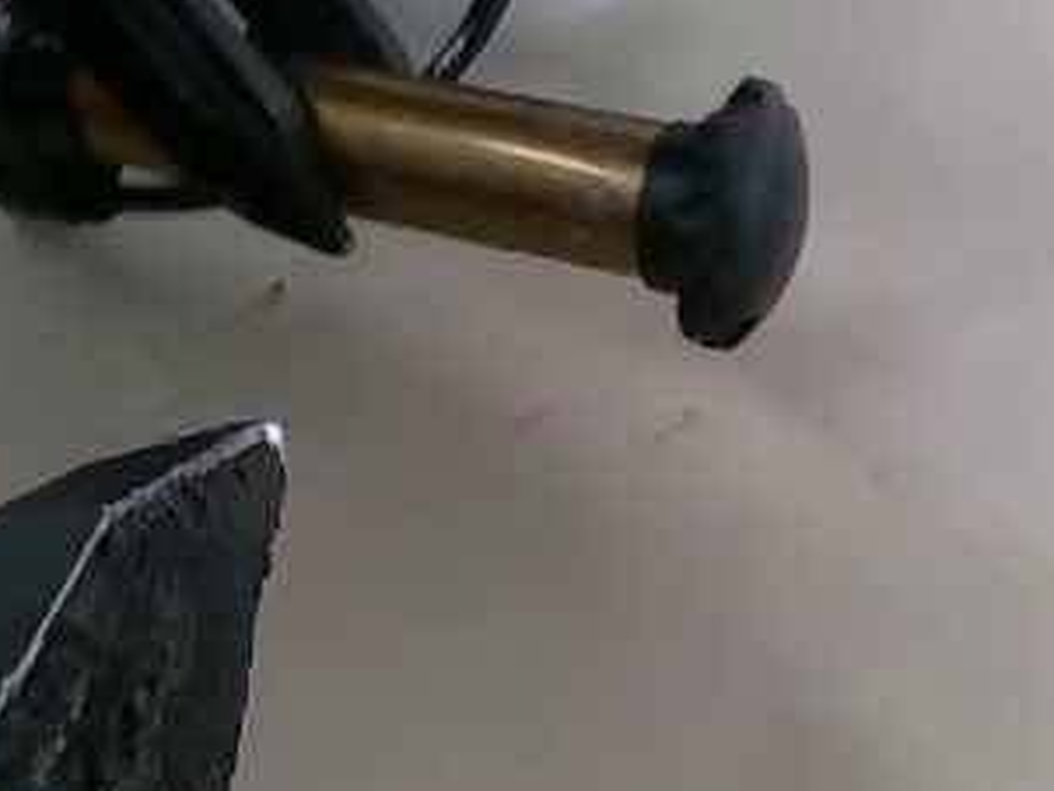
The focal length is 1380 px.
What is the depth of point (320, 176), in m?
0.252
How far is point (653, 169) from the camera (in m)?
0.236
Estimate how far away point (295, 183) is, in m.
0.248
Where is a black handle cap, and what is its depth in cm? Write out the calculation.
Position in the image: (733, 180)
Opposite edges: (723, 110), (723, 348)
Apparent span = 348 - 110 = 238 px
Actual span ≈ 4.4 cm
Depth = focal length * actual span / apparent span = 1380 * 4.4 / 238 = 25.5 cm
